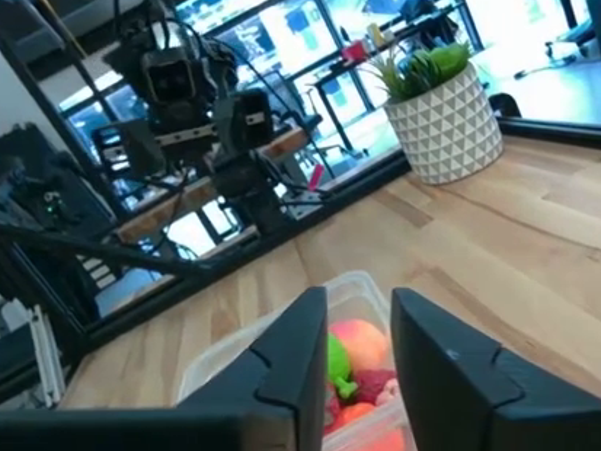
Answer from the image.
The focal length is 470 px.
**What is the depth value of the point at [363, 130]?**
3.83m.

**Q: distance between the point at [390, 184] and the point at [377, 15]?**
3.43m.

**What's the camera depth reading for the point at [207, 275]?**
0.75m.

**Quick one: depth of the point at [377, 15]?**
3.74m.

**Compute the depth of the point at [511, 70] in camera coordinates.**
3.77m.

